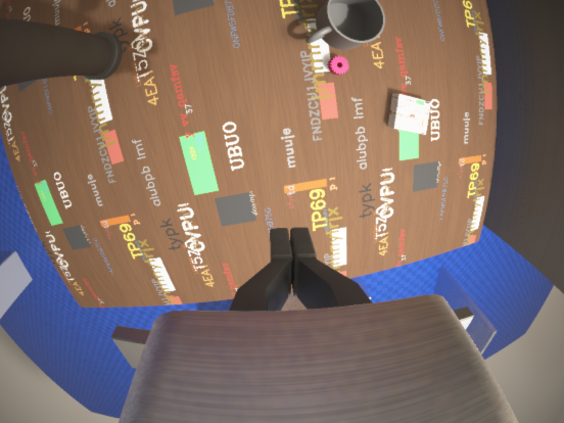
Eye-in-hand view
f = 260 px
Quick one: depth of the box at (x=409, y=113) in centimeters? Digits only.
40.6
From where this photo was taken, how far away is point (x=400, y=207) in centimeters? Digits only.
51.7
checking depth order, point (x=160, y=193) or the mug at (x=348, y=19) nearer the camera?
mug at (x=348, y=19)
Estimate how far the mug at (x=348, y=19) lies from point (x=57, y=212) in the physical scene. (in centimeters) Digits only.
71.6
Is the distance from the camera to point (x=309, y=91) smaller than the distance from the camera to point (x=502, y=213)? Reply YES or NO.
YES
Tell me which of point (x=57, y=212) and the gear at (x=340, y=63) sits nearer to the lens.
gear at (x=340, y=63)
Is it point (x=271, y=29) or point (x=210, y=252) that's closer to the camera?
point (x=271, y=29)
